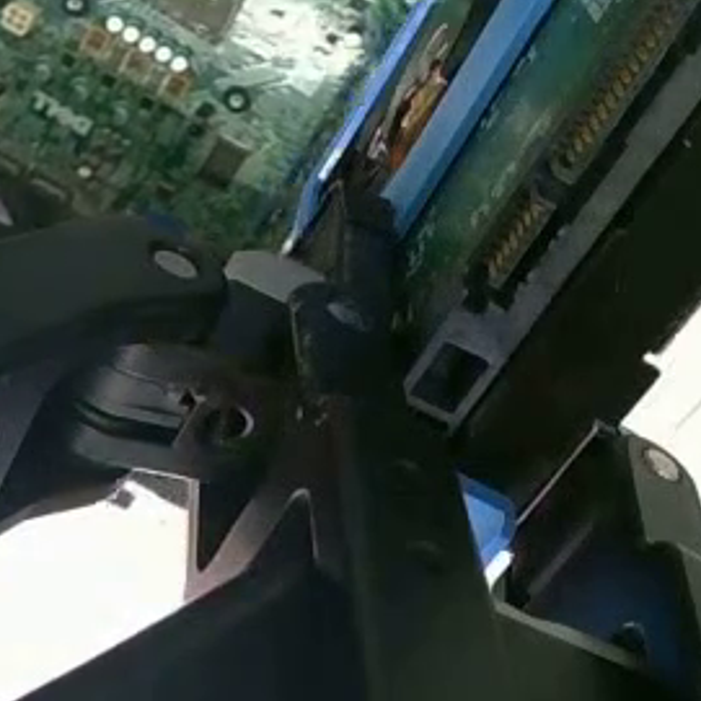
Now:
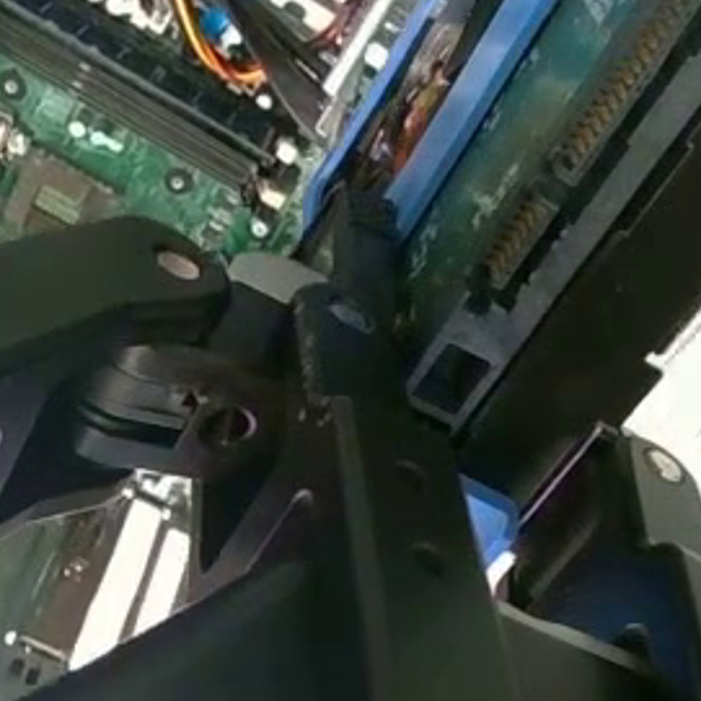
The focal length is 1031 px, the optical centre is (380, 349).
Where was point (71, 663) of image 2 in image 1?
hidden
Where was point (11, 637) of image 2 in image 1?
hidden
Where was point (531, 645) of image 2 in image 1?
on the gripper
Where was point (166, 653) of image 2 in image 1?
on the gripper
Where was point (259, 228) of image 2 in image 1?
out of view
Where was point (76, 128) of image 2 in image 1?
out of view
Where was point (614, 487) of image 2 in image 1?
on the gripper
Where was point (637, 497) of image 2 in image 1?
on the gripper
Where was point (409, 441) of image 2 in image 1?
on the gripper
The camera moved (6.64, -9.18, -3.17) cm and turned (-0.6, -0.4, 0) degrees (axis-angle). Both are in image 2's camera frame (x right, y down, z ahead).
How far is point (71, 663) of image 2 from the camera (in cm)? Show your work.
Match in image 1: hidden, so can't triangulate
Estimated depth ≈ 42.5 cm
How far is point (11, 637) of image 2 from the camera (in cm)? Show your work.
Match in image 1: hidden, so can't triangulate
Estimated depth ≈ 41.3 cm
